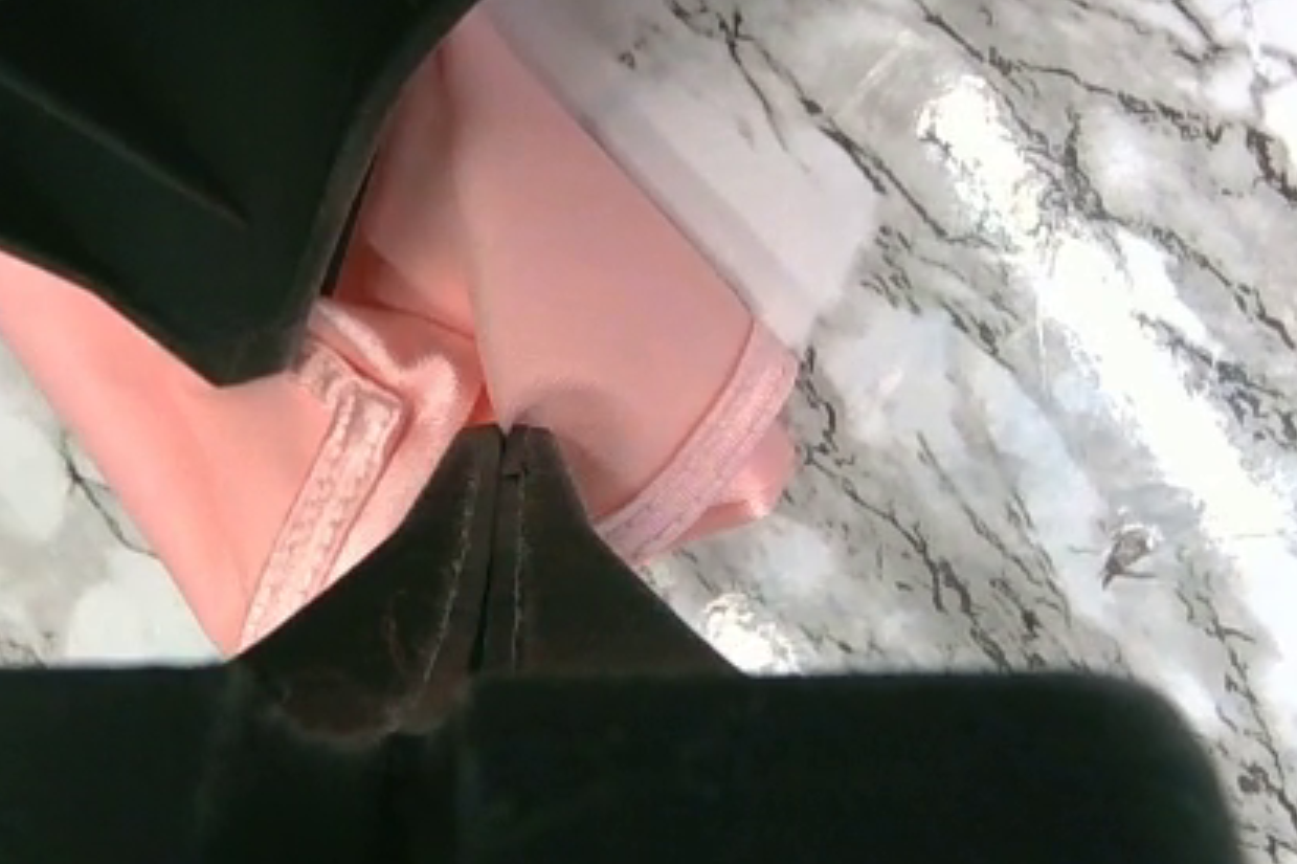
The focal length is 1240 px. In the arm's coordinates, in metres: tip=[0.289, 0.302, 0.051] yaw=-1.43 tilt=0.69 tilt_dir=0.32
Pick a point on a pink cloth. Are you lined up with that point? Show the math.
Pink cloth: pixel (519, 290)
Spot straight below the gripper: (551, 382)
Gap right in the picture ≈ 0.000 m
Gap up in the picture ≈ 0.019 m
Picture right, in the arm's axes = (cos(yaw), sin(yaw)) = (cos(-1.43), sin(-1.43)) = (0.140, -0.990)
Picture up, in the arm's axes = (-sin(yaw), cos(yaw)) = (0.990, 0.140)
Move = gap right × picture right + gap up × picture up = 0.000 × (0.140, -0.990) + 0.019 × (0.990, 0.140) = (0.019, 0.003) m
Goal = tip + move = (0.289, 0.302) + (0.019, 0.003) = (0.308, 0.305) m
Length of the move = √(0.019² + 0.003²) = 0.019 m
Lined up (within 0.02 m)? 0.019 < 0.02, so yes
